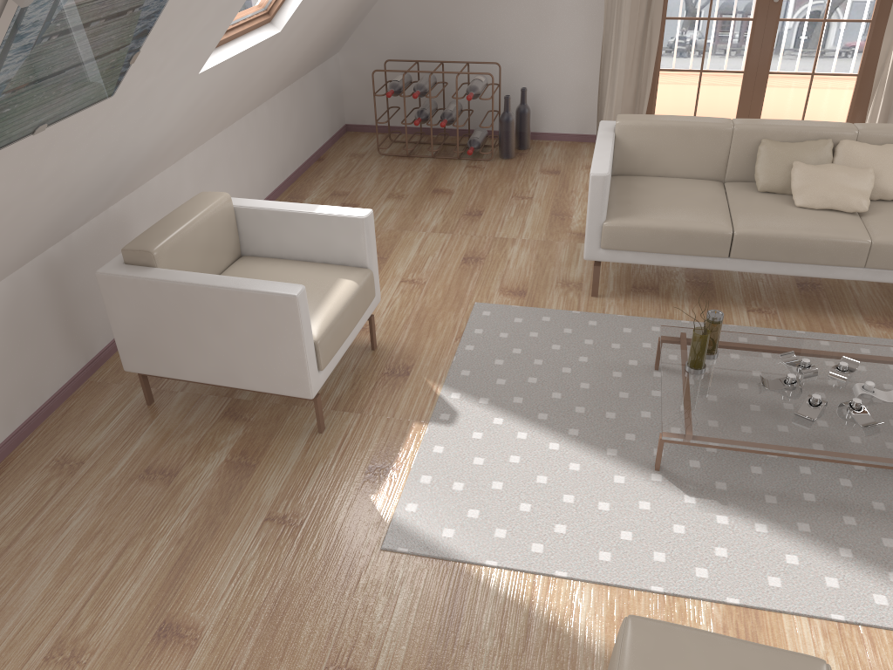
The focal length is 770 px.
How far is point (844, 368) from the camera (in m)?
2.857
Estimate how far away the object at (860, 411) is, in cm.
265.5
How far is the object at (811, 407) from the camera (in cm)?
268.6
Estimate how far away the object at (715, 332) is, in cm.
296.4
